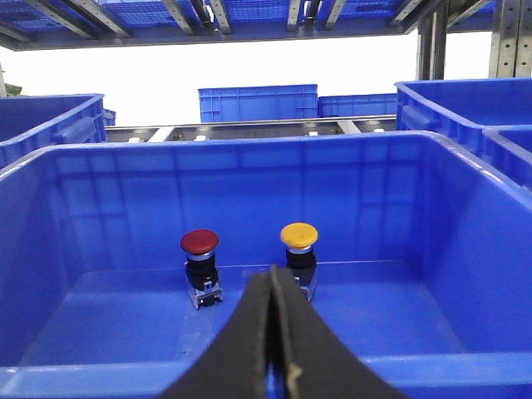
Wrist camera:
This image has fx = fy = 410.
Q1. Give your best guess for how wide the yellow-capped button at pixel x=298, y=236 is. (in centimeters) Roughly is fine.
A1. 4 centimeters.

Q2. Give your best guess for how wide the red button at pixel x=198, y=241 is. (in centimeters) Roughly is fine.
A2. 4 centimeters.

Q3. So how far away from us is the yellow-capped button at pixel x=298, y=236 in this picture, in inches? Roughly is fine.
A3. 16 inches.

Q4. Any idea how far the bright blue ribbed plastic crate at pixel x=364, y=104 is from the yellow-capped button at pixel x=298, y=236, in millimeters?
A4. 1544 millimeters.

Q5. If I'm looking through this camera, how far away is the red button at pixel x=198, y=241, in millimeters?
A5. 418 millimeters.

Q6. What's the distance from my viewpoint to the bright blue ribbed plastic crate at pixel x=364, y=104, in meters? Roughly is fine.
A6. 1.84 meters.

